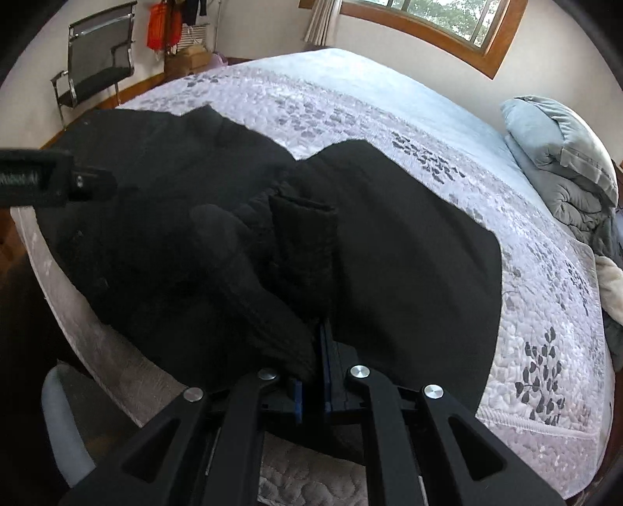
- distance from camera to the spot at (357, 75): 0.743 metres
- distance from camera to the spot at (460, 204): 0.338 metres
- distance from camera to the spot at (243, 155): 0.203 metres
